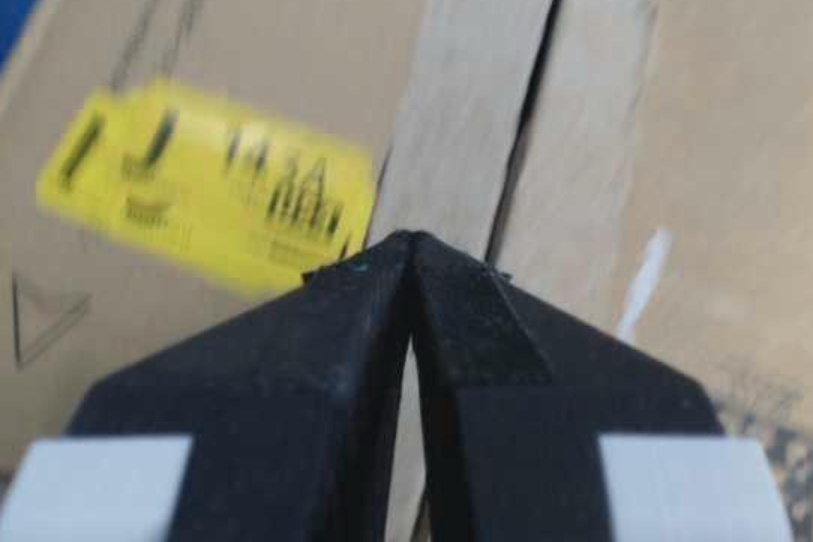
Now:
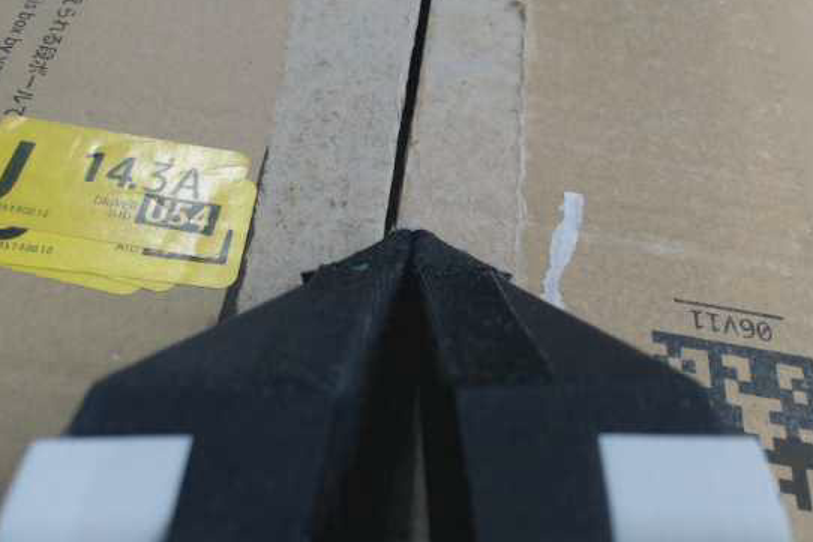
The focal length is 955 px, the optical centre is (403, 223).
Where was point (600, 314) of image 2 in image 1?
hidden
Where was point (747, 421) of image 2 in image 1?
hidden
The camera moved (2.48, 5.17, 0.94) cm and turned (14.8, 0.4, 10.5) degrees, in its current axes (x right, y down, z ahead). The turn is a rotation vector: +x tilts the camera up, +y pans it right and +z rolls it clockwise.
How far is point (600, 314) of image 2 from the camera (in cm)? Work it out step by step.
Match in image 1: hidden, so can't triangulate
Estimated depth ≈ 17.8 cm
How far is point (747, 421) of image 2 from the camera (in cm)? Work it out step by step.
Match in image 1: hidden, so can't triangulate
Estimated depth ≈ 17.2 cm
